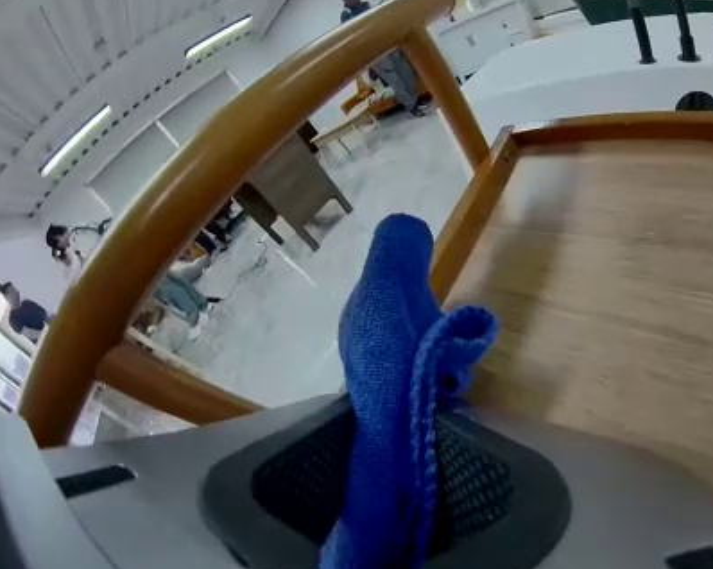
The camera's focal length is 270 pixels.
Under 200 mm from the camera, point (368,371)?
yes
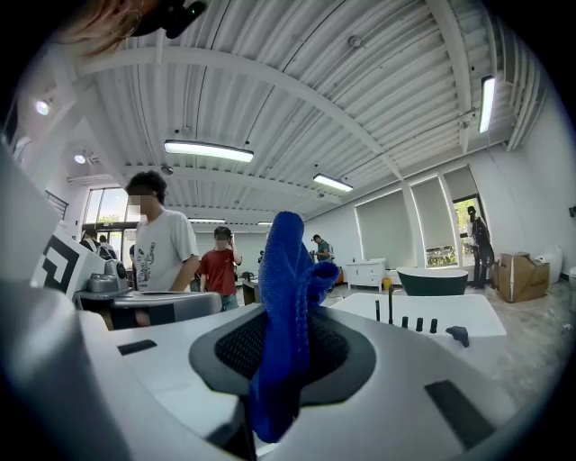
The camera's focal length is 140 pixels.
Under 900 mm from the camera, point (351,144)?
no
